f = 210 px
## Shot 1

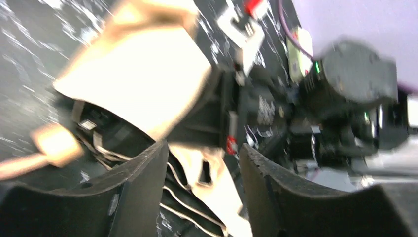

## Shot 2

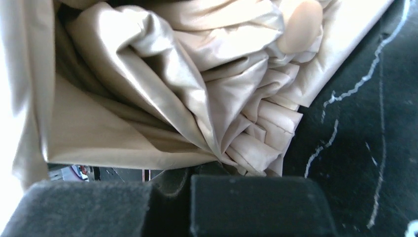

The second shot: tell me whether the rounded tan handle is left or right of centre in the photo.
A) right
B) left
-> A
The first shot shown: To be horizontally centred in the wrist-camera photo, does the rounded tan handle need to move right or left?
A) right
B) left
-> A
